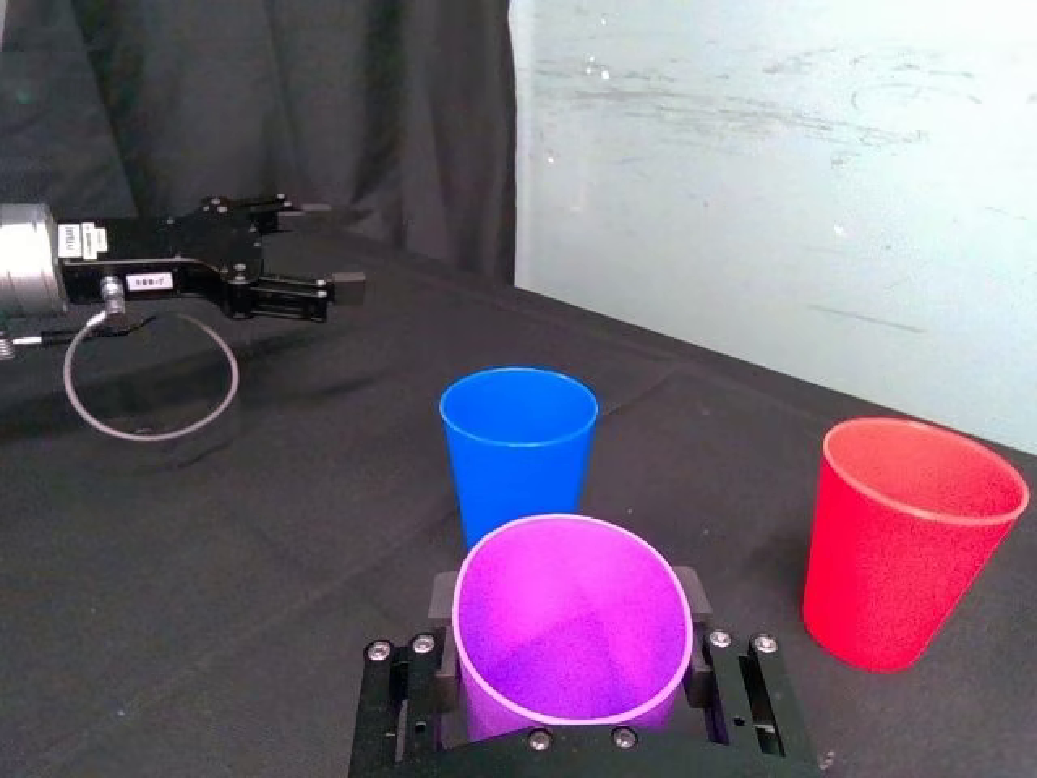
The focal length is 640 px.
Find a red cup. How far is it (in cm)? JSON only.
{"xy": [924, 547], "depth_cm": 20.3}
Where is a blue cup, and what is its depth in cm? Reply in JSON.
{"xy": [520, 422], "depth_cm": 29.4}
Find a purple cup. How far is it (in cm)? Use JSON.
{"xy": [571, 611], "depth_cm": 18.7}
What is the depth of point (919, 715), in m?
0.228
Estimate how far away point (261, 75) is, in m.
0.733
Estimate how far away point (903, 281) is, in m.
0.652
